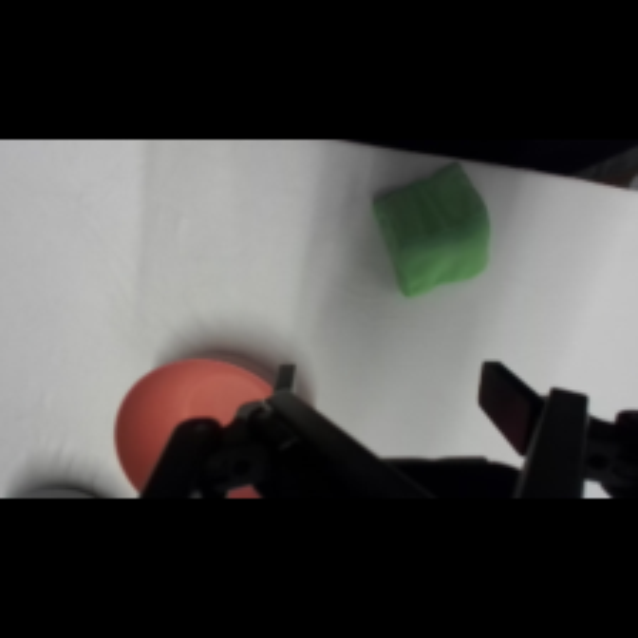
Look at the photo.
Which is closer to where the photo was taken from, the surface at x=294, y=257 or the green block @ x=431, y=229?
the green block @ x=431, y=229

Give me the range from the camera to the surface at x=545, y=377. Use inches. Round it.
13 inches

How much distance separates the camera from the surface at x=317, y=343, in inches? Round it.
14 inches

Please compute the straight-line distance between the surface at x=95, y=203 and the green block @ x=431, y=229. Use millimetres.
307 millimetres

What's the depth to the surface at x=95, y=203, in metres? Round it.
0.32 metres

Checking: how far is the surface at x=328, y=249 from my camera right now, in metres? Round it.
0.32 metres

